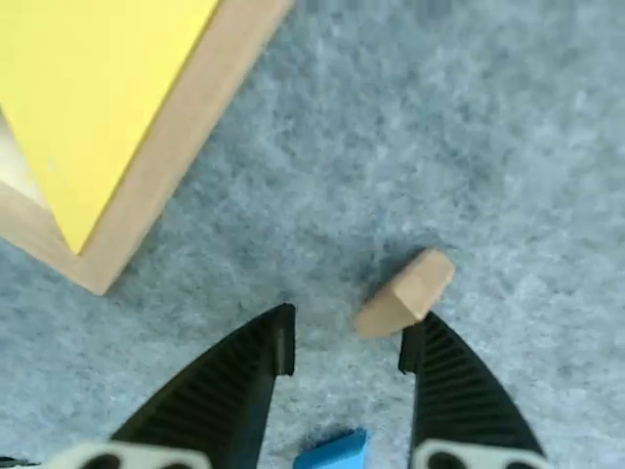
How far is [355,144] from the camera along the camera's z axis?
97 mm

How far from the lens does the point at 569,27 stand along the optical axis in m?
0.082

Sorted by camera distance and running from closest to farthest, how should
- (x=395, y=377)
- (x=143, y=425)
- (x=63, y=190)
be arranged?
(x=143, y=425) < (x=63, y=190) < (x=395, y=377)

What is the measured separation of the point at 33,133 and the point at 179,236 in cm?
3.9

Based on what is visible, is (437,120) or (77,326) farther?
(77,326)

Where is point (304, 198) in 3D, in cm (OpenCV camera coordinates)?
(-0.5, -0.9, 10.5)

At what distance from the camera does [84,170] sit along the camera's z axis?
0.099m

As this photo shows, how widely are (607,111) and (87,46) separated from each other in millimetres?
103

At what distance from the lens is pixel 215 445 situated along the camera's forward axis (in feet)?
0.257

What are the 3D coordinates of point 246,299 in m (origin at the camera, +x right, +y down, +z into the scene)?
(-0.022, 0.018, 0.124)

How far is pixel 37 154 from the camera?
98 millimetres

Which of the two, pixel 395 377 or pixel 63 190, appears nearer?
pixel 63 190

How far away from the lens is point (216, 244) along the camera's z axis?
116 mm

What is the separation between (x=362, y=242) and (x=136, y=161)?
0.055 m

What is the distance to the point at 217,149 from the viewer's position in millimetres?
102

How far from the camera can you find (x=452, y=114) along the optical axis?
92 mm

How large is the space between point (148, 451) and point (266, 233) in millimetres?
55

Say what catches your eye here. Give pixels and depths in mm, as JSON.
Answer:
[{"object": "tray", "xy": [167, 147], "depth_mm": 95}]
